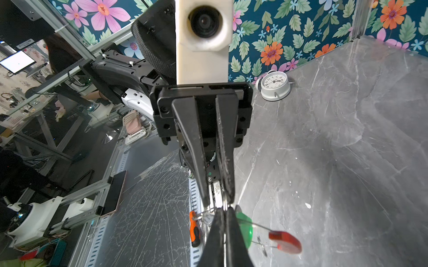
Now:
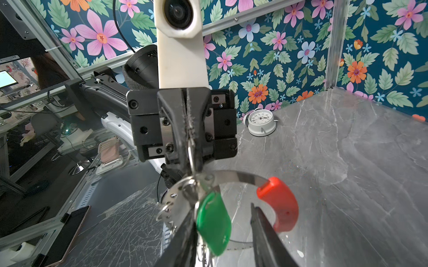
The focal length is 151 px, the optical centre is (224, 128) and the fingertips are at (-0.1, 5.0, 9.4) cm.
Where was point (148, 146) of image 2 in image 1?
[170, 136]
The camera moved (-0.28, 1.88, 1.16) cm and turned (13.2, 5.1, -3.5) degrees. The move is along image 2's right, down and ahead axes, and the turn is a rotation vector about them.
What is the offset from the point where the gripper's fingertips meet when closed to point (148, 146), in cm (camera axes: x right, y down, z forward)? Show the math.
In image 1: (170, 136)
Lens distortion: small, but non-square pixels can throw off triangulation
Depth by eye ≈ 15.1 cm
Right of the camera = (x - centre x) * depth / focal length = (148 - 224) * 15.1 / 151 = -7.6 cm
Down from the camera = (y - centre y) * depth / focal length = (146 - 128) * 15.1 / 151 = 1.8 cm
From the fingertips = (right, down, depth) - fingertips = (-7.6, 1.8, 15.1) - (-0.1, 5.0, 9.4) = (-7.5, -3.2, 5.7) cm
Between the fingers? no
